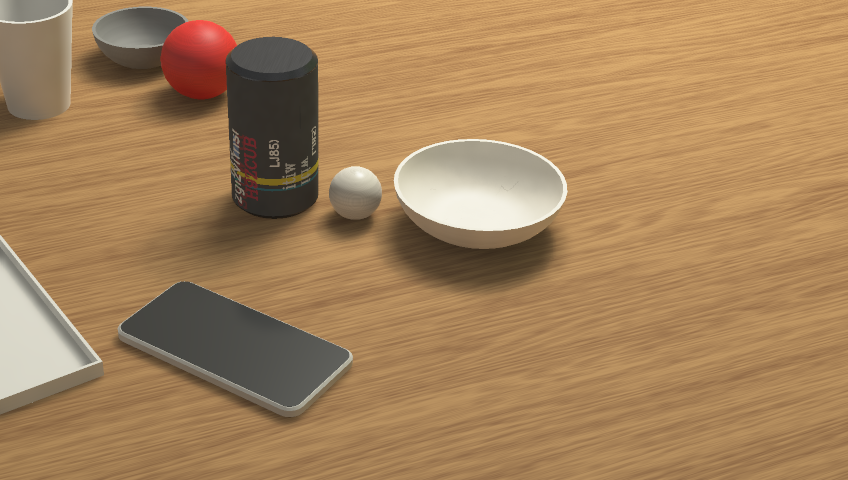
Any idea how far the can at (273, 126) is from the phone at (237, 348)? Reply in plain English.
Around 17.8 centimeters, point to point.
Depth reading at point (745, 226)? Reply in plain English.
Its depth is about 104.4 centimeters.
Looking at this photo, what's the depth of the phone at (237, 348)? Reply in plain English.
Around 88.5 centimeters.
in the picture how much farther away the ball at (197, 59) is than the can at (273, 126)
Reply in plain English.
Roughly 15.3 centimeters.
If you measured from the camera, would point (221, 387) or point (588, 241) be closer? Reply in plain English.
That would be point (221, 387).
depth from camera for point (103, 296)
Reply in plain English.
The depth is 93.9 centimeters.
